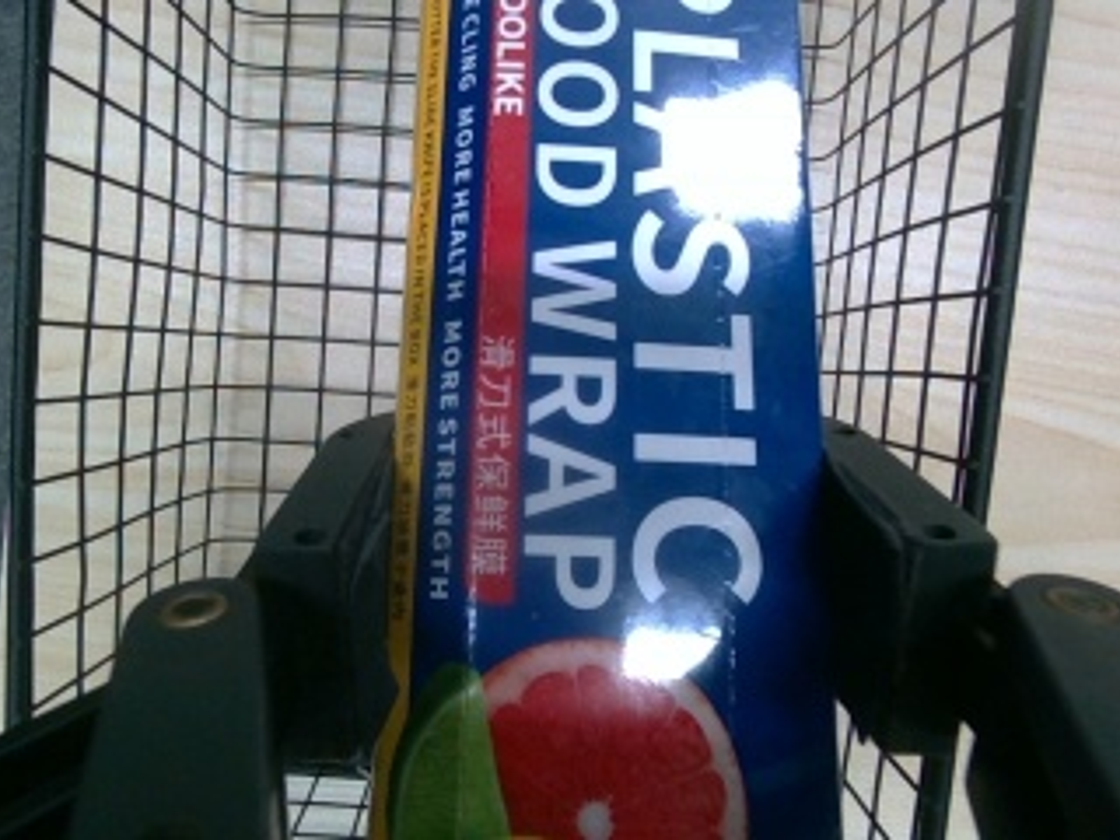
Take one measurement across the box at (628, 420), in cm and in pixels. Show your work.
Real size ~ 4.6 cm
Opposite edges: (400, 420), (817, 420)
Apparent size = 817 - 400 = 417 px
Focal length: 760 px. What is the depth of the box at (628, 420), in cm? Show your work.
Distance from the camera = focal length * real size / apparent size = 760 * 4.6 / 417 = 8.4 cm
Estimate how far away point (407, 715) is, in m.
0.08
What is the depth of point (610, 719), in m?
0.08
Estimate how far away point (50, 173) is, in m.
0.19
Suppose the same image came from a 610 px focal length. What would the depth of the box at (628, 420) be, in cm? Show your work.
Distance from the camera = focal length * real size / apparent size = 610 * 4.6 / 417 = 6.7 cm
